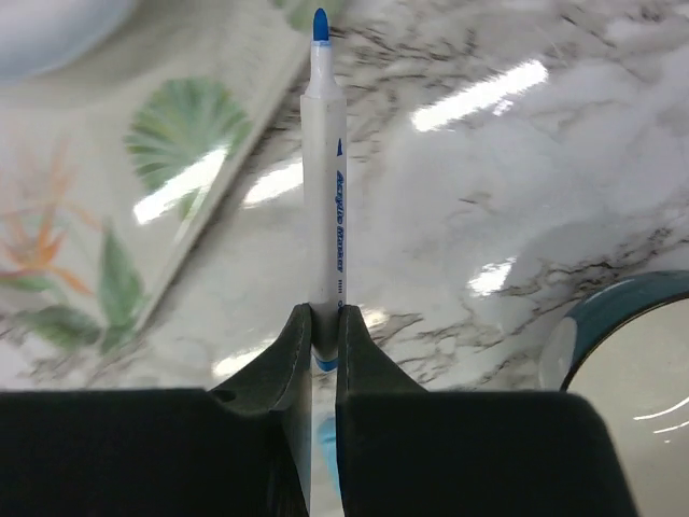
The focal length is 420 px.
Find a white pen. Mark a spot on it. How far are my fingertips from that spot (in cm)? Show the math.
Where the fingertips would meet: at (330, 316), depth ~ 14.9 cm
White pen: at (324, 102), depth ~ 10.9 cm
Forward = object depth - fingertip depth = 10.9 - 14.9 = -4.0 cm
Right of the fingertips ~ 0.0 cm
Down from the fingertips ~ -6.0 cm
Total distance = sqrt(forward**2 + right**2 + down**2) = sqrt((-4.0)**2 + 0.0**2 + (-6.0)**2) = 7.2 cm
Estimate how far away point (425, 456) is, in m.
0.03
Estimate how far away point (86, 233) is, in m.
0.24
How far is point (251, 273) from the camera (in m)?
0.23
